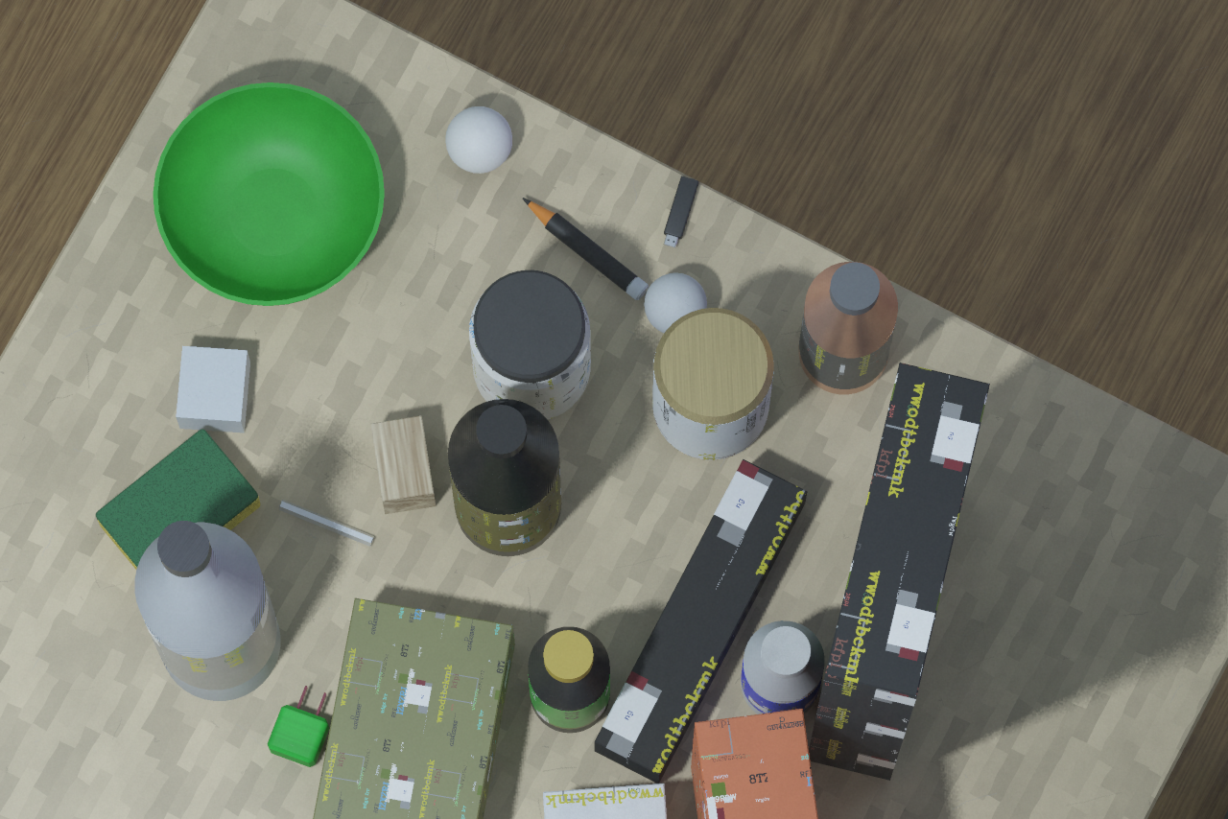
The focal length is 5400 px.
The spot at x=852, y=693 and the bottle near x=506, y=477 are 0.9 ft apart.
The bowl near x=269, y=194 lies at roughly 11.3 ft from the camera.
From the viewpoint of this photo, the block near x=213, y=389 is 11.1 ft away.
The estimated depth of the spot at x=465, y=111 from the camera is 11.3 ft.
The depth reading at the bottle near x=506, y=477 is 10.6 ft.
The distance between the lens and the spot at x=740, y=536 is 11.1 ft.
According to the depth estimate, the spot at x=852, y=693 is 10.2 ft from the camera.
